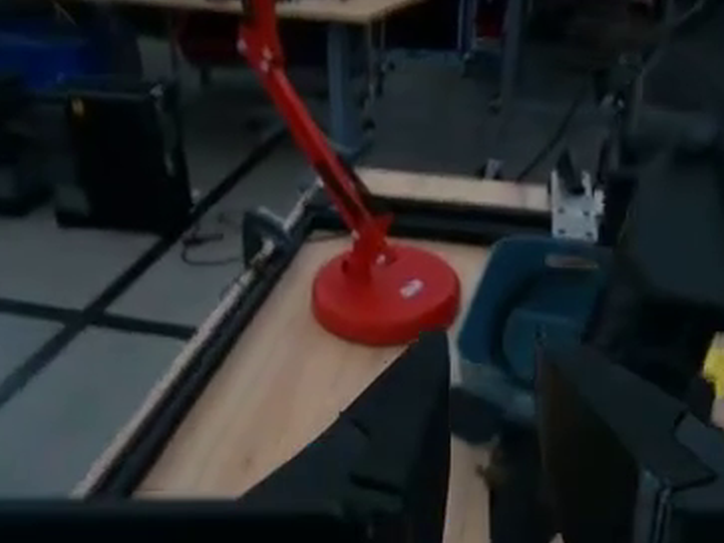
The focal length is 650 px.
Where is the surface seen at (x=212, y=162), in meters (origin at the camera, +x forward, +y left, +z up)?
(3.069, 0.688, 0.508)

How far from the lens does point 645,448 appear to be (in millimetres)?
64

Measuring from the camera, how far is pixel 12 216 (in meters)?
2.646

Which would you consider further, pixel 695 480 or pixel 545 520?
pixel 545 520

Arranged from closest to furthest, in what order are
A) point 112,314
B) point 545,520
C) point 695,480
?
point 695,480 < point 545,520 < point 112,314

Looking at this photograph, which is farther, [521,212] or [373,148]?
[373,148]

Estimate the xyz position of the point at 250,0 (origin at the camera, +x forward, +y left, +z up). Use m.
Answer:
(0.590, 0.100, 0.246)

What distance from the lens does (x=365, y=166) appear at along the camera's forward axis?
292.2cm

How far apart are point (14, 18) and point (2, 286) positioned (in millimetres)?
1594

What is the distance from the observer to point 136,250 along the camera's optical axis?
7.880 ft

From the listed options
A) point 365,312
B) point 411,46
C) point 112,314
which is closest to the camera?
point 365,312

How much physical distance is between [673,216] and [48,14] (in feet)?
11.596

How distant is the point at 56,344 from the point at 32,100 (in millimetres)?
973

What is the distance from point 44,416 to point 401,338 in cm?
142.2

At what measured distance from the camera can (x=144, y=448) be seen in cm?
48.0

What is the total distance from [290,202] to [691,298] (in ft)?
8.367

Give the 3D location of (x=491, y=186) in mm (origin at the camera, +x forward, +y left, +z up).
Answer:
(864, -177, 115)

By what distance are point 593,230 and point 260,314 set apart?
381 mm

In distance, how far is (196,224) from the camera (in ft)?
8.391

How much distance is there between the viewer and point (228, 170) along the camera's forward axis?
117.48 inches

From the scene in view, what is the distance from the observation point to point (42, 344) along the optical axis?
195.2cm

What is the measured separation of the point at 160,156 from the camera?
236.1 cm
